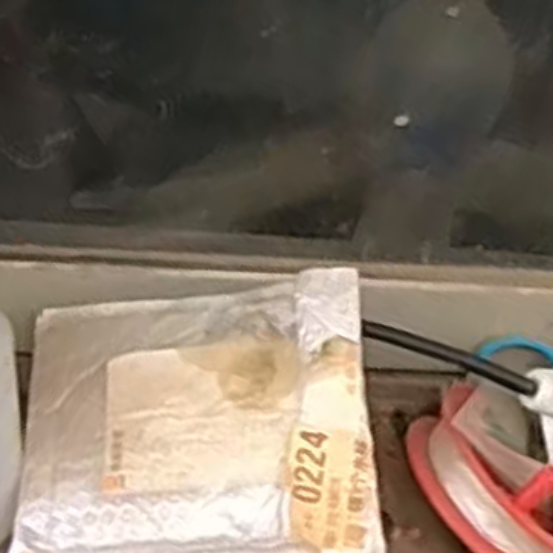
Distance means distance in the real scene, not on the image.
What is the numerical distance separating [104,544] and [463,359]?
0.19 metres

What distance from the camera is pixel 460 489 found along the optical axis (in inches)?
20.33

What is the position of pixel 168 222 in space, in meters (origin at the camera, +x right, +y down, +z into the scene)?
(-0.065, -0.033, 0.650)

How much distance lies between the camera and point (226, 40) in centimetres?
50.8

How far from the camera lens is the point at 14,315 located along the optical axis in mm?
568

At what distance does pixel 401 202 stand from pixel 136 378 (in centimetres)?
22.6

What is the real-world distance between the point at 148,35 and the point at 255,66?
2.06 inches

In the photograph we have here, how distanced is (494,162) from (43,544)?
0.34 meters

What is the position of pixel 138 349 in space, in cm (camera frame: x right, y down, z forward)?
(-7.1, 3.7, 55.1)

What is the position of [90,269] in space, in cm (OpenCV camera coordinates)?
(-9.9, -0.4, 57.3)

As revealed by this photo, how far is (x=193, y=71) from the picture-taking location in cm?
51.6

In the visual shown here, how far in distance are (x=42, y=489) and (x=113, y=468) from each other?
0.04m

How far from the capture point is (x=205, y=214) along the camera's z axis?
0.66 meters

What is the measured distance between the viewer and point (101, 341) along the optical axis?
1.831 feet

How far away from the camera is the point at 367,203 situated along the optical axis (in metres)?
0.70

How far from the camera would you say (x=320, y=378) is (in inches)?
19.88

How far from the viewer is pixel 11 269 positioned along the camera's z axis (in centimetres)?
56.2

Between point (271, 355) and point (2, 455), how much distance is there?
5.43 inches
